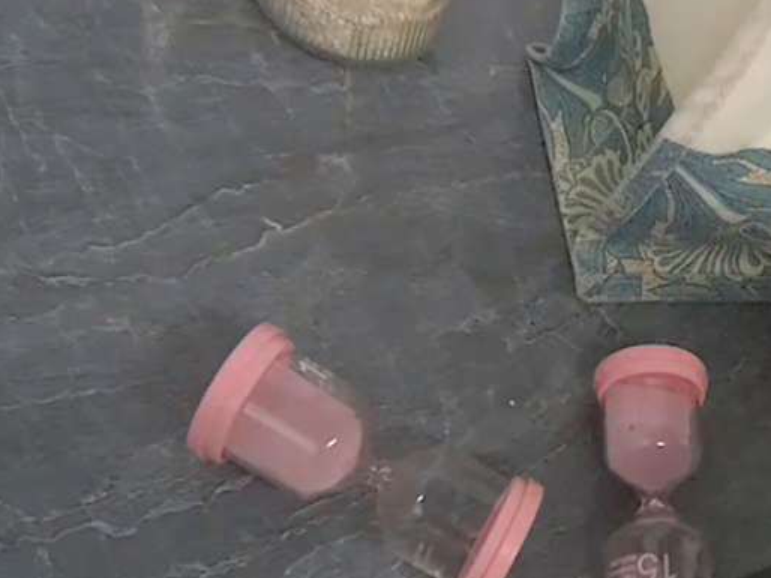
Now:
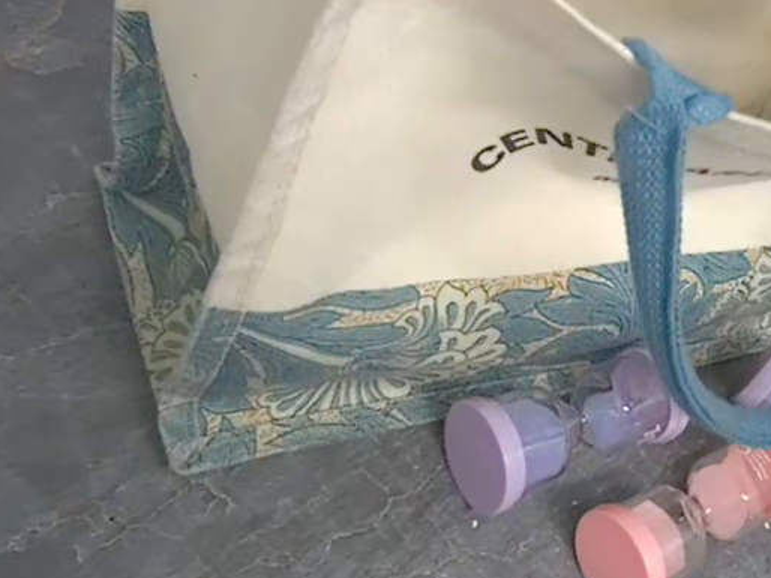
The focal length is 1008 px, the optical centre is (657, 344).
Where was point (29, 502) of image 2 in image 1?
[474, 296]
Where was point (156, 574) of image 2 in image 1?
[564, 374]
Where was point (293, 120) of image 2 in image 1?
out of view
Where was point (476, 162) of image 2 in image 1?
out of view
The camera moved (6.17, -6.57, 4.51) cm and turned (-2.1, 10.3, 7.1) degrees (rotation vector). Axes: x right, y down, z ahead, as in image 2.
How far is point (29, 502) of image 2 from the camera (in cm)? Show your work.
Same point in image 1: (474, 296)
Lens distortion: small, but non-square pixels can throw off triangulation
Estimated depth ≈ 32.7 cm
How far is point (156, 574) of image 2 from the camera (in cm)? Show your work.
Same point in image 1: (564, 374)
Lens distortion: small, but non-square pixels can throw off triangulation
Estimated depth ≈ 33.5 cm
